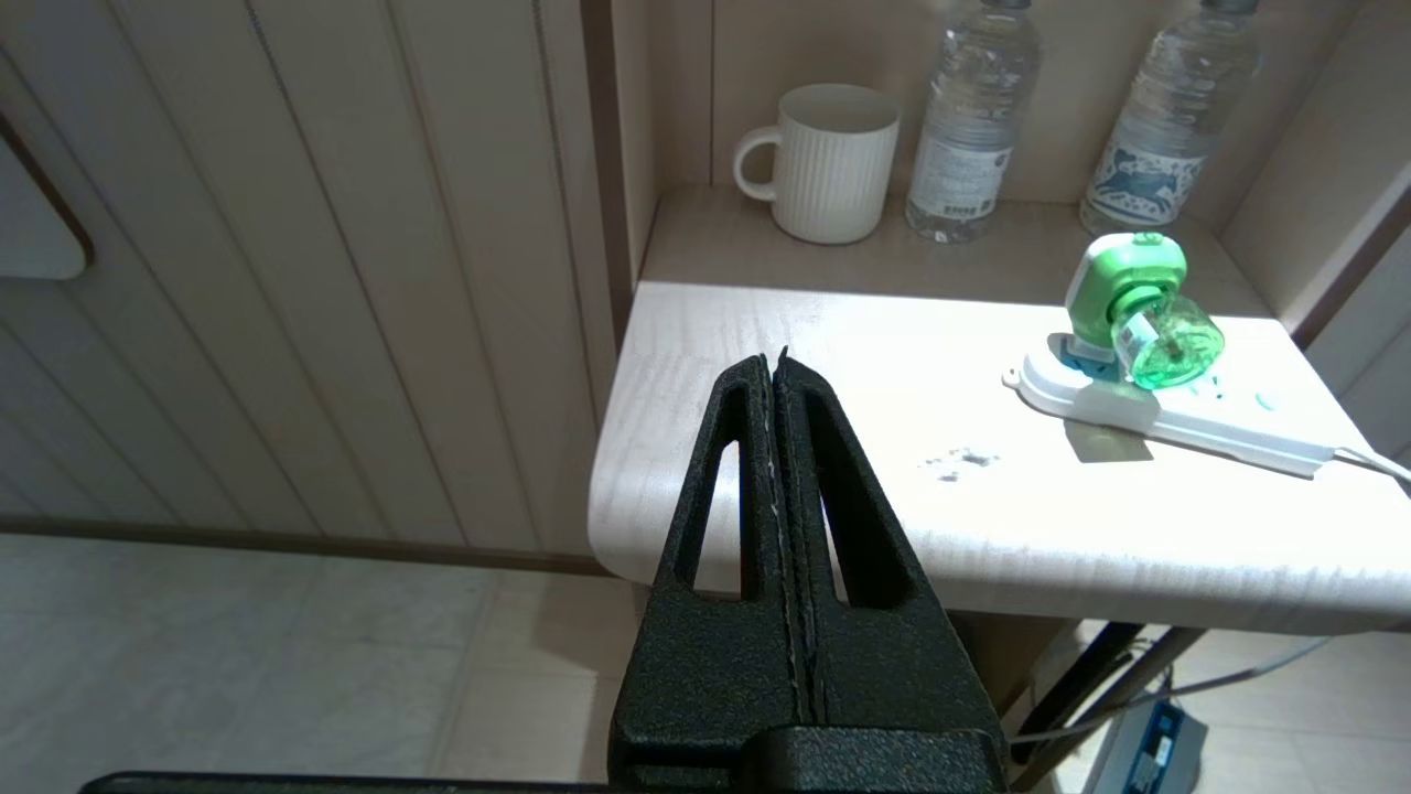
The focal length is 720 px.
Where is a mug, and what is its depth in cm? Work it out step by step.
Position in the image: (810, 202)
Edges: (797, 237), (827, 84)
Size in the image = sqrt((827 - 797)^2 + (237 - 84)^2) = 156 px
Physical size ≈ 12.3 cm
Depth = focal length * physical size / size in the image = 720 * 12.3 / 156 = 56.8 cm
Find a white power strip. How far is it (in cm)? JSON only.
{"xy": [1207, 415], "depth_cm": 40.9}
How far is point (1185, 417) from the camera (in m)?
0.410
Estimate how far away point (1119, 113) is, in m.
0.541
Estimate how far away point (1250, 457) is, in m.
0.410
